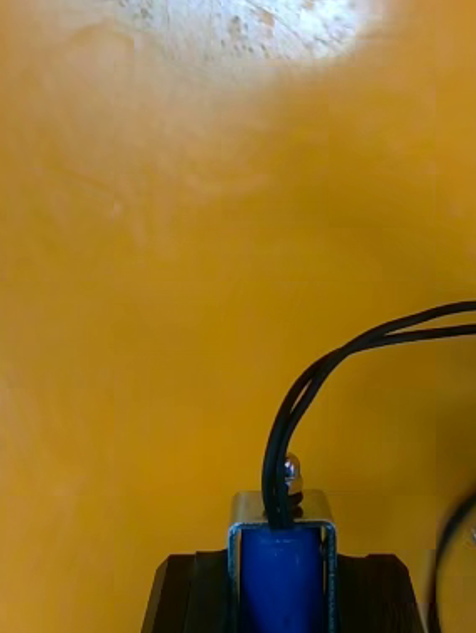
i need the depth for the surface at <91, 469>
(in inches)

5.8 in

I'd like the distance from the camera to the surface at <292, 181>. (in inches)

5.0 in

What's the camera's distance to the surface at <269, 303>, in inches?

5.3 in

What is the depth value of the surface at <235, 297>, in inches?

5.3 in

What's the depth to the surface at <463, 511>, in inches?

5.5 in

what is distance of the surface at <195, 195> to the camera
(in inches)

5.2 in

